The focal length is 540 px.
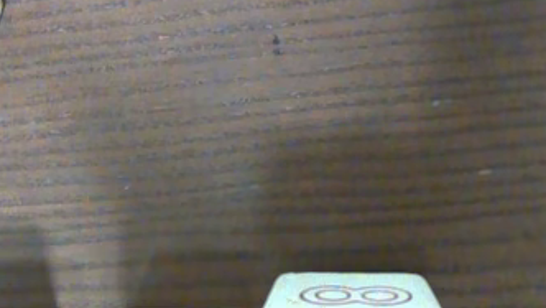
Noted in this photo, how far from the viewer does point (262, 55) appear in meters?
0.12

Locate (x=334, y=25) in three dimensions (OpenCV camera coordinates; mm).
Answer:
(14, -28, 119)

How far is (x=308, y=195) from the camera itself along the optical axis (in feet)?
0.38

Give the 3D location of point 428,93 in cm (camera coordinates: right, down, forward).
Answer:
(3.4, -1.3, 11.3)

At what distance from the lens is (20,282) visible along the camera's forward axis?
0.423 ft

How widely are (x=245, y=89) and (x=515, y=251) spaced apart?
0.07 meters

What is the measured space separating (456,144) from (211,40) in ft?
0.19

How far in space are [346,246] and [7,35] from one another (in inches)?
3.66

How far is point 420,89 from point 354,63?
0.01 metres

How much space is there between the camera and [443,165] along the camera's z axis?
4.37 inches

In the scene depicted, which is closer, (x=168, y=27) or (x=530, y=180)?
(x=530, y=180)

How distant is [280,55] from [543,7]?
2.26 inches

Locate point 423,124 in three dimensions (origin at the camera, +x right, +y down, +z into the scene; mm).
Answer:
(32, -6, 113)

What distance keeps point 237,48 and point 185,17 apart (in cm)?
1.4

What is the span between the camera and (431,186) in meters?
0.11

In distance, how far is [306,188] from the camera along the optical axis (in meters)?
0.12

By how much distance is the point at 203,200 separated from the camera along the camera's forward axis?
0.12m

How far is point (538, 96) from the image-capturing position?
108 millimetres

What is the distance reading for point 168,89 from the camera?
126 mm

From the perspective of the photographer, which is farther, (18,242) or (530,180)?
(18,242)
